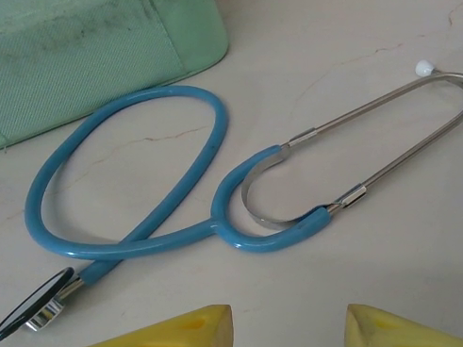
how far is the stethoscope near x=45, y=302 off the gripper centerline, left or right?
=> 11 cm left.
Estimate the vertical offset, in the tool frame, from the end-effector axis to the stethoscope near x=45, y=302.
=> 5 cm down.
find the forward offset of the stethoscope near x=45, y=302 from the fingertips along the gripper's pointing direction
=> 6 cm.
